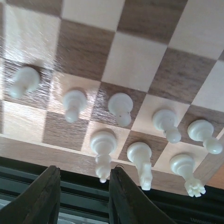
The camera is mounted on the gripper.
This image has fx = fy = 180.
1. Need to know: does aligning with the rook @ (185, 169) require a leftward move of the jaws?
No.
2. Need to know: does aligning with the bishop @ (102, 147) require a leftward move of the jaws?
No.
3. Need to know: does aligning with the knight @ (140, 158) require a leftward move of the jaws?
No.
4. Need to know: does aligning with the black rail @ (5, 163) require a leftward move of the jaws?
Yes.
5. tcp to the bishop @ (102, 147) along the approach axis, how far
Around 3.2 cm.
